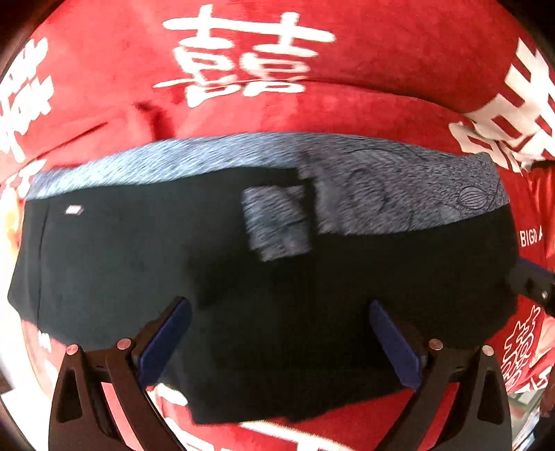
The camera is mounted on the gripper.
7 centimeters: is the spot at pixel (224, 102) farther than that from the camera? -> Yes
6 centimeters: is the spot at pixel (256, 341) farther than that from the camera? -> Yes
7.1 centimeters: is the spot at pixel (331, 136) farther than that from the camera? -> Yes
28 centimeters: is the spot at pixel (398, 113) farther than that from the camera? -> No
5 centimeters: is the red cloth located at (381, 69) farther than that from the camera? -> Yes
10 centimeters: is the spot at pixel (416, 155) farther than that from the camera? -> Yes
dist the red cloth located at (381, 69) to the spot at pixel (398, 113)? (Unit: centimetres) A rough figure will do. -> Around 5 centimeters, point to point.
Estimate depth: the spot at pixel (260, 332). (Unit: centimetres) A rough figure will do. -> I'd estimate 12 centimeters.
